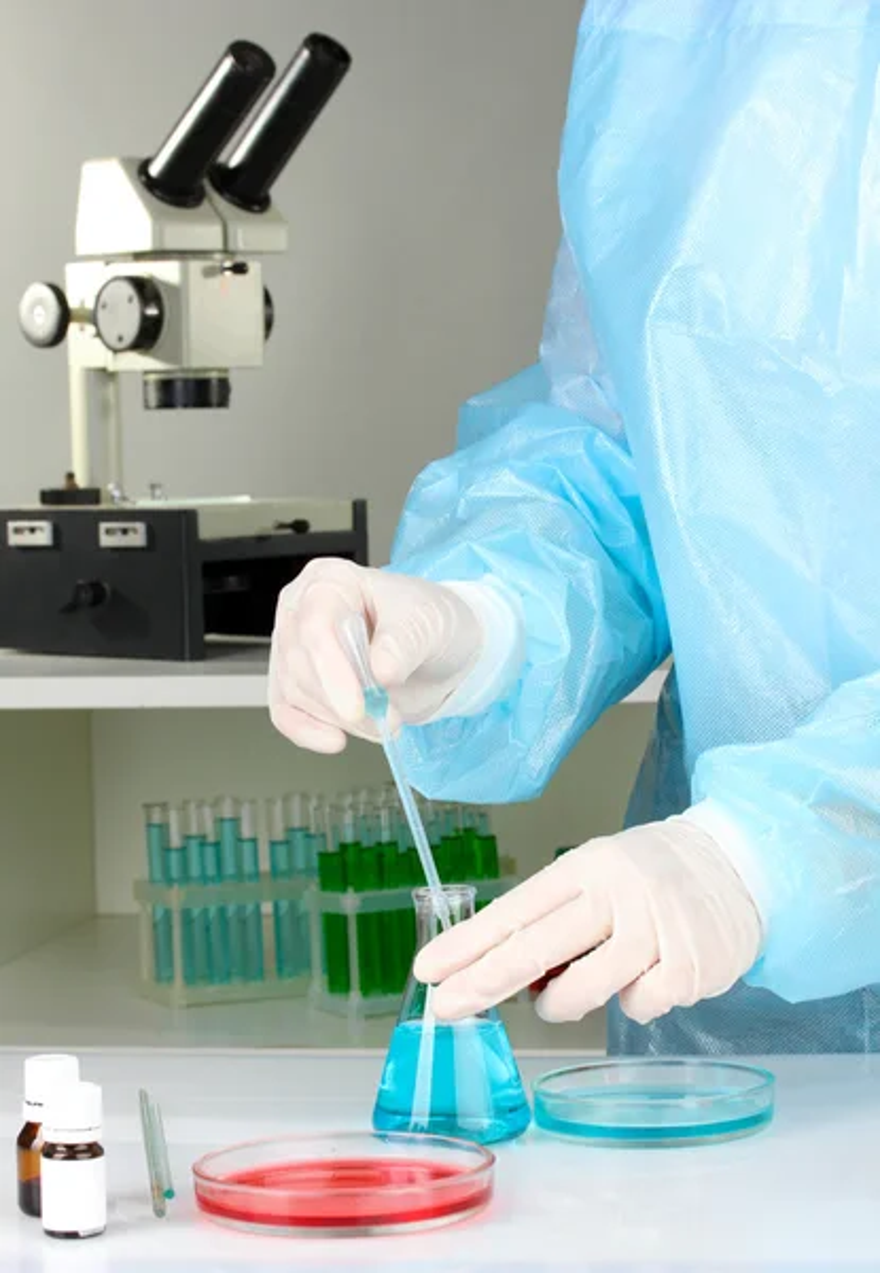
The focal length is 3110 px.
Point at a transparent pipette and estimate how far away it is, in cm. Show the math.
Pixel: (393, 754)
Edges: (348, 618), (448, 926)
Size in pixels = √((448 - 348)² + (926 - 618)²) = 324 px
True size ≈ 13.0 cm
Distance from the camera = focal length × true size / size in pixels = 3110 × 13.0 / 324 = 124.8 cm
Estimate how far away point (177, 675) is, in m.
2.002
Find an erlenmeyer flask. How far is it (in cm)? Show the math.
Pixel: (448, 1057)
Edges: (427, 890), (459, 1136)
Size in pixels = √((459 - 427)² + (1136 - 890)²) = 248 px
True size ≈ 9.5 cm
Distance from the camera = focal length × true size / size in pixels = 3110 × 9.5 / 248 = 119.1 cm
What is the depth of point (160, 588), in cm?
208.4
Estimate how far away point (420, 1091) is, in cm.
118.4
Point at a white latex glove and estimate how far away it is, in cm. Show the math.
Pixel: (607, 930)
Edges: (416, 972), (751, 900)
Size in pixels = √((751 - 416)² + (972 - 900)²) = 343 px
True size ≈ 12.7 cm
Distance from the camera = focal length × true size / size in pixels = 3110 × 12.7 / 343 = 115.2 cm
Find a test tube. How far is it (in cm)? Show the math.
Pixel: (363, 883)
Edges: (350, 798), (376, 994)
Size in pixels = √((376 - 350)² + (994 - 798)²) = 198 px
True size ≈ 13.3 cm
Distance from the camera = focal length × true size / size in pixels = 3110 × 13.3 / 198 = 208.9 cm
